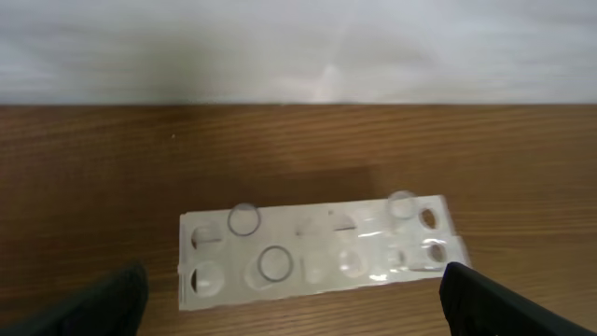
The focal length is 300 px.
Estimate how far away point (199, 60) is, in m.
0.263
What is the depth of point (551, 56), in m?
0.313
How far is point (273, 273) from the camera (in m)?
0.182
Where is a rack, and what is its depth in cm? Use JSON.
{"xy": [317, 252], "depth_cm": 19.0}
